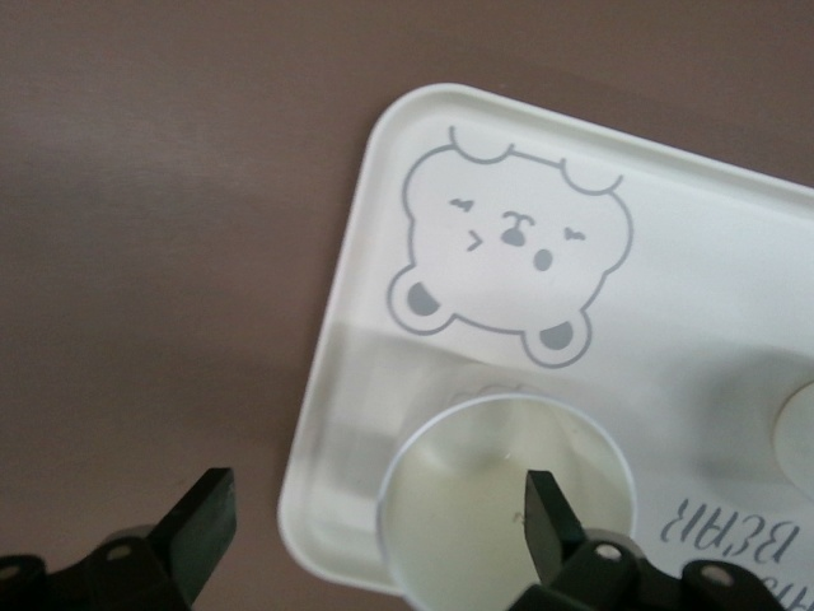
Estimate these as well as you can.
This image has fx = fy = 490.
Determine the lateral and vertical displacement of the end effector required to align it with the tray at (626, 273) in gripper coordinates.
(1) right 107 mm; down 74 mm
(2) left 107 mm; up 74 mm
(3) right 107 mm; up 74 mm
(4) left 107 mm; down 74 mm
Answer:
3
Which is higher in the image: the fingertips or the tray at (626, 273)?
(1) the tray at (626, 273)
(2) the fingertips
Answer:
1
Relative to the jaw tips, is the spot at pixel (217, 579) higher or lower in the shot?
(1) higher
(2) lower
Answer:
2
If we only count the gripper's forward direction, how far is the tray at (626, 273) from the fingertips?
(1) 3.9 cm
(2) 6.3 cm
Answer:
2
